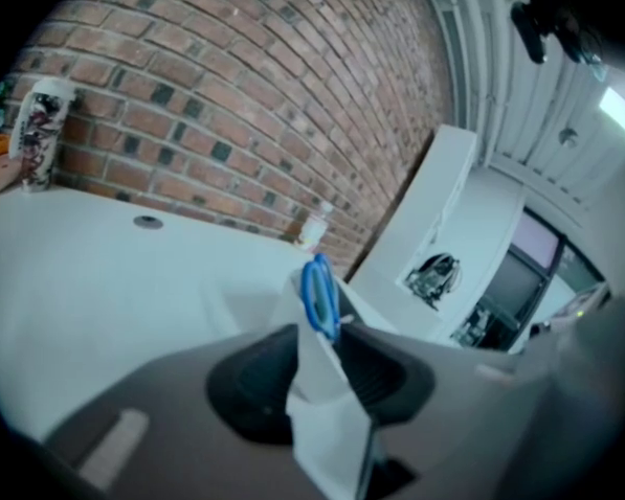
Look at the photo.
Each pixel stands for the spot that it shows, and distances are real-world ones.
From pixel column 415, row 165 to pixel column 331, row 188 it is eighty-one centimetres.
From pixel column 403, row 297 to pixel column 374, row 196 it is sixty-one centimetres.
From pixel column 317, row 375 to pixel column 440, row 250 it is two hundred twenty-two centimetres.
From the look of it, pixel column 415, row 165 is ninety-one centimetres from the camera.
